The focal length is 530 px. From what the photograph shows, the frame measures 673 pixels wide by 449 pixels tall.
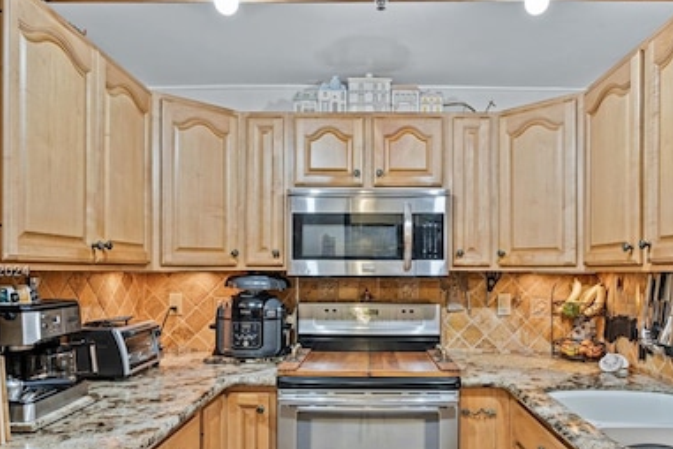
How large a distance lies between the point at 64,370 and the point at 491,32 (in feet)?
6.96

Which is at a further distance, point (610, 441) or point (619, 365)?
point (619, 365)

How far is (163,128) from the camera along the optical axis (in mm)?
2415

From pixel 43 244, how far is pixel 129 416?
0.55m

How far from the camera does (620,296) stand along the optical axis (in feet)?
7.92

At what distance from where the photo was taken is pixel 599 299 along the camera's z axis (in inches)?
99.4

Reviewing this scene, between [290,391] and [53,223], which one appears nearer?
[53,223]

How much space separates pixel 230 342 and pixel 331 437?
2.33 ft

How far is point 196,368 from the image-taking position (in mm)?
2330

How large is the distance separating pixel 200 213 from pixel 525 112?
1561mm

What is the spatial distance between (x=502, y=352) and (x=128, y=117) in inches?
81.0

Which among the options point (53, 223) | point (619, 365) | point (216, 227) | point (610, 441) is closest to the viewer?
point (610, 441)

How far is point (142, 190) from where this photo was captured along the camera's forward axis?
228 centimetres

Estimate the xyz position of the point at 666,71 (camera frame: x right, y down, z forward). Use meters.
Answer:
(1.00, -0.46, 1.59)

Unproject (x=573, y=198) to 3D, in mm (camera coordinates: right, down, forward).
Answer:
(1045, -108, 2289)

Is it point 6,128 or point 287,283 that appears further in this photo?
point 287,283

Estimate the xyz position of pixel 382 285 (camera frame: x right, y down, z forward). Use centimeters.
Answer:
(25, 33, 278)

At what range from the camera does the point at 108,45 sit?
267 centimetres

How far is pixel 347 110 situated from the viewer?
8.66 feet

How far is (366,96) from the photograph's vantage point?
264 centimetres

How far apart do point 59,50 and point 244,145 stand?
100cm

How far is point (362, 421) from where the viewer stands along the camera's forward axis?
2.08 metres

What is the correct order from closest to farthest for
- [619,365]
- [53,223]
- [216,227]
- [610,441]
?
[610,441], [53,223], [619,365], [216,227]
